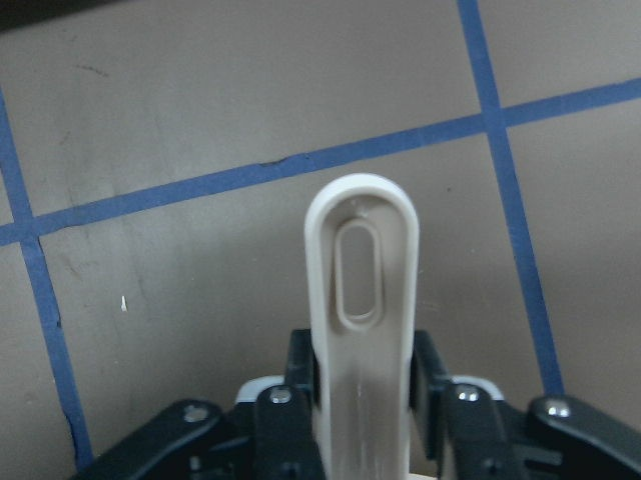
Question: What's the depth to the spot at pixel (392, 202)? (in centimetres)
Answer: 13.6 cm

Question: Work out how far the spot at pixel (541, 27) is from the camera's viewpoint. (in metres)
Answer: 0.231 m

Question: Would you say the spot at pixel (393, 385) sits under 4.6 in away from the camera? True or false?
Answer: false

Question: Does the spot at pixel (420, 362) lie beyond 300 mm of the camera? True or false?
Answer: false

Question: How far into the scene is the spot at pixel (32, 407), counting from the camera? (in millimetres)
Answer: 235 mm

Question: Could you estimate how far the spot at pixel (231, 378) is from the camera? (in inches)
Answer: 9.2 in

